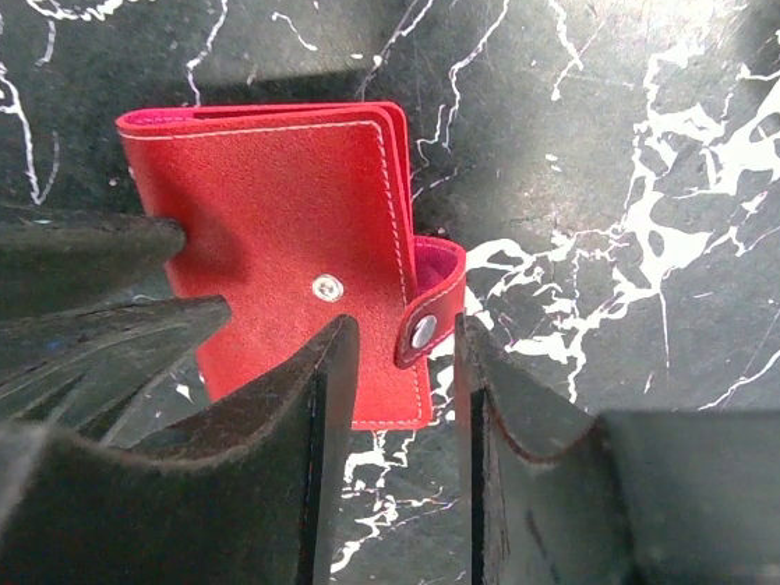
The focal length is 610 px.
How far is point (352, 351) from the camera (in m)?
0.137
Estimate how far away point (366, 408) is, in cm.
19.1
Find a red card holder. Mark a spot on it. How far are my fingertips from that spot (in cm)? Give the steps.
Where the fingertips would meet: at (401, 328), depth: about 14.9 cm
Red card holder: at (278, 179), depth: about 15.7 cm
Forward = object depth - fingertip depth = 15.7 - 14.9 = 0.8 cm
Right of the fingertips: about -3.3 cm
Down from the fingertips: about -3.8 cm
Distance = sqrt(forward^2 + right^2 + down^2) = sqrt(0.8^2 + (-3.3)^2 + (-3.8)^2) = 5.1 cm
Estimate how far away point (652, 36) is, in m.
0.152
